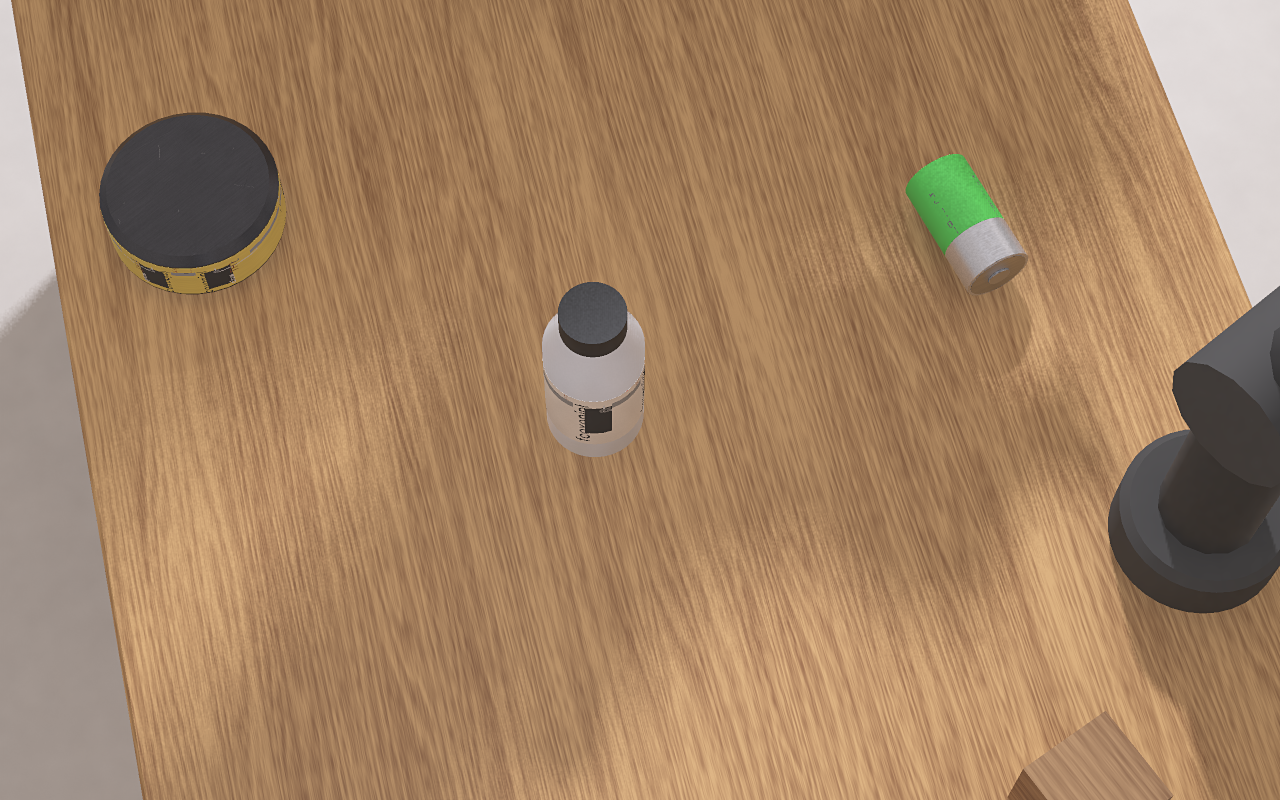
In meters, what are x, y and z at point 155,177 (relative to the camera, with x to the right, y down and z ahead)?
(-0.229, -0.105, 1.109)

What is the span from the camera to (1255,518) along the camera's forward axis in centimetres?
100.0

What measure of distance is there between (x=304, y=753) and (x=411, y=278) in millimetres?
239

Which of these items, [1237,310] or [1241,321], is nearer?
[1241,321]

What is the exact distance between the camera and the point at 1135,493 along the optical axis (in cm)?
104.4

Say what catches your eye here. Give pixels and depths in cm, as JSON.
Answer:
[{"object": "battery", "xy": [966, 224], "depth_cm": 110.5}]

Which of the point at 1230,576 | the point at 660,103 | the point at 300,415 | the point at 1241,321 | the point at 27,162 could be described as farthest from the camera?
the point at 27,162

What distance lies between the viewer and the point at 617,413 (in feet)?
3.445

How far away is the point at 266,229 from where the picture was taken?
1107 mm

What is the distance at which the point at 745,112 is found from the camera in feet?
3.831

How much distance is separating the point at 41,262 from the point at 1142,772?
1148mm

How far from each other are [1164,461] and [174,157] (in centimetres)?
48.3

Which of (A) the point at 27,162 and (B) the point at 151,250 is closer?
(B) the point at 151,250

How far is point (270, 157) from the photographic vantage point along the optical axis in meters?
1.117

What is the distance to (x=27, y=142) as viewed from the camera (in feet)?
6.262

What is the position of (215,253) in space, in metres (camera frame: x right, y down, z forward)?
(-0.198, -0.068, 1.094)

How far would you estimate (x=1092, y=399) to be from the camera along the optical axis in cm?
110.3

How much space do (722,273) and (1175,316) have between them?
0.218 meters
